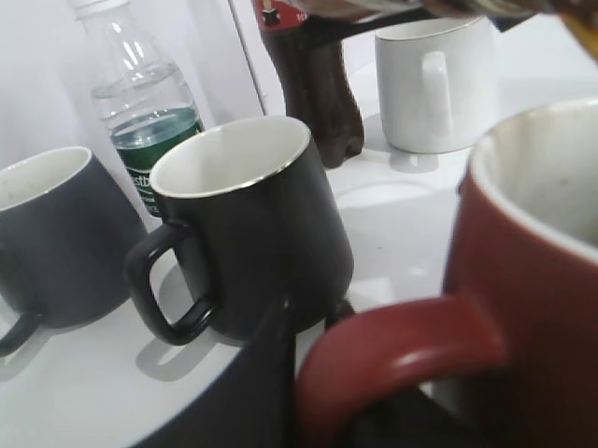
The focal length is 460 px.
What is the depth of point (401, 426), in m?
0.066
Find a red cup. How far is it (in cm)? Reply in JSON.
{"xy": [507, 338], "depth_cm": 7.5}
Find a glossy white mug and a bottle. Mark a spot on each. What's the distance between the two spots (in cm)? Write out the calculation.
Glossy white mug: at (436, 64), depth: about 28.9 cm
Bottle: at (142, 98), depth: about 27.9 cm
Difference across the image: about 18.2 cm
Depth difference = 28.9 - 27.9 = 1.0 cm
Distance = sqrt(difference across the image^2 + depth difference^2) = sqrt(18.2^2 + 1.0^2) = 18.2 cm
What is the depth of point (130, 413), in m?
0.210
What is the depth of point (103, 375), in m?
0.234
